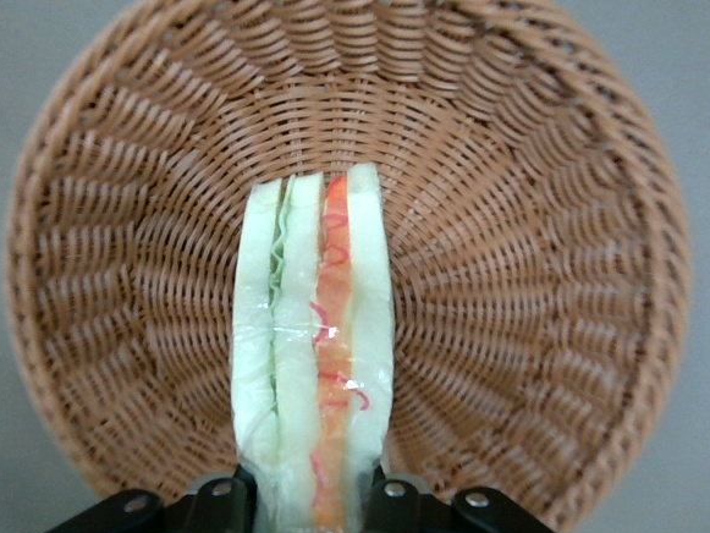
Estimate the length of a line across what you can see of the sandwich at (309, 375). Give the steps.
Actual span ≈ 4.9 cm
Opposite edges: (231, 375), (392, 375)
Apparent span = 392 - 231 = 161 px
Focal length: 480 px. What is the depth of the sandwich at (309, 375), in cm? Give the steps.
Distance from the camera = focal length × actual span / apparent span = 480 × 4.9 / 161 = 14.6 cm
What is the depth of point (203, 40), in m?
0.19
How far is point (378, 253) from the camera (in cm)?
15.9
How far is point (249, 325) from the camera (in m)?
0.15
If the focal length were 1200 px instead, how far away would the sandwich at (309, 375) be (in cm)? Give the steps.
Distance from the camera = focal length × actual span / apparent span = 1200 × 4.9 / 161 = 36.5 cm
